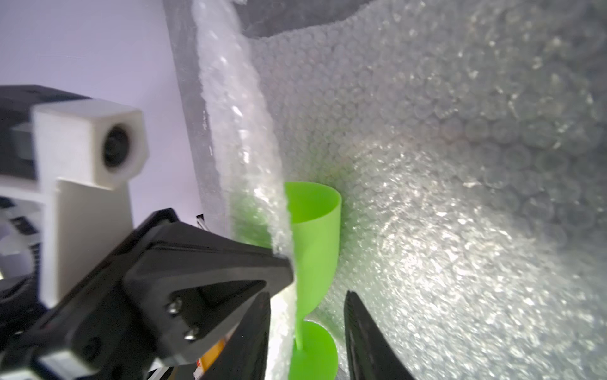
tool tip to the bubble wrap at (x=437, y=106) (millimetres): 115
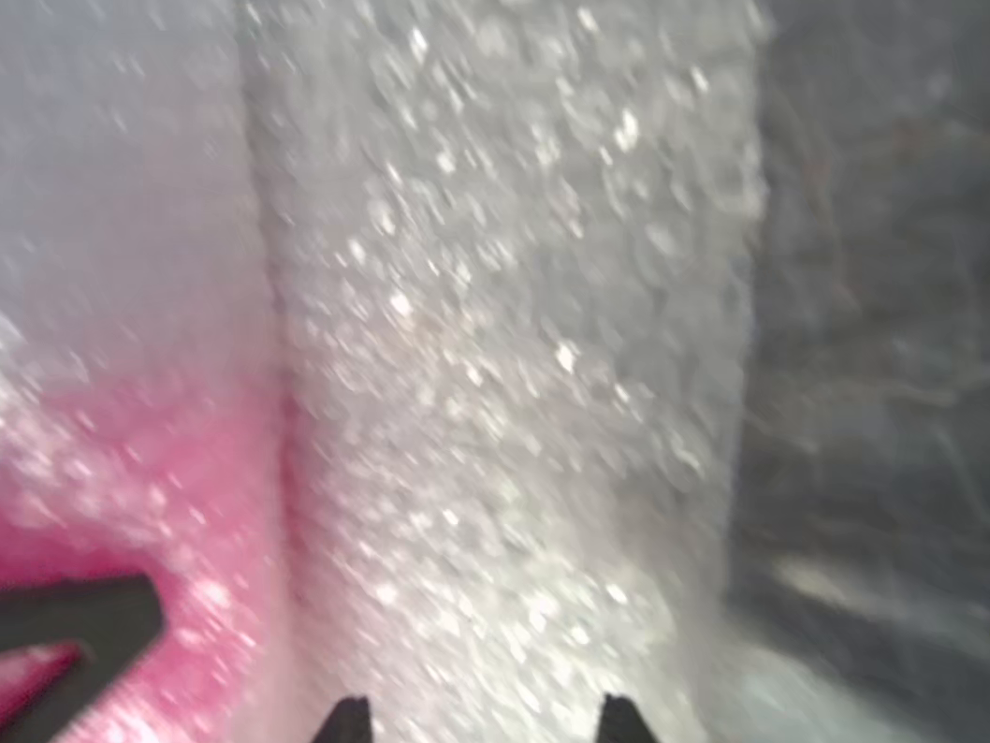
tool tip to the bubble wrap sheet at (x=450, y=188) (millimetres): 88
